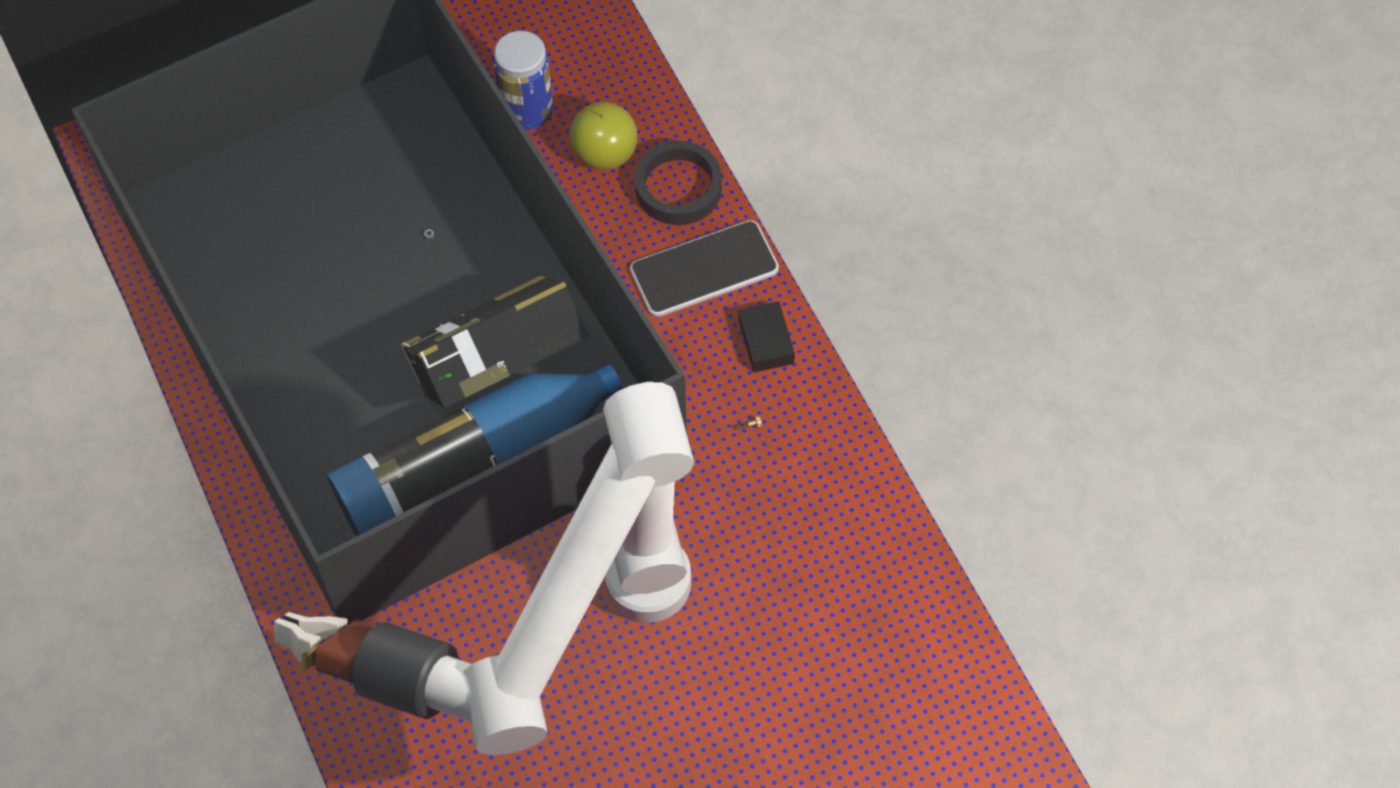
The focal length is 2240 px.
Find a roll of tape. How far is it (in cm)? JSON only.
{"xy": [675, 154], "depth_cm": 251.5}
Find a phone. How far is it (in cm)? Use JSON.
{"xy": [703, 268], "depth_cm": 244.9}
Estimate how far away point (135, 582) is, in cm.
299.5
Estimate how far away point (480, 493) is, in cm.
217.6
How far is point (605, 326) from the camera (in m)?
2.404
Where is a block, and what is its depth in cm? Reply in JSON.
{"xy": [766, 336], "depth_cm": 239.1}
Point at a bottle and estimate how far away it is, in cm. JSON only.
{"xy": [466, 444], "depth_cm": 226.0}
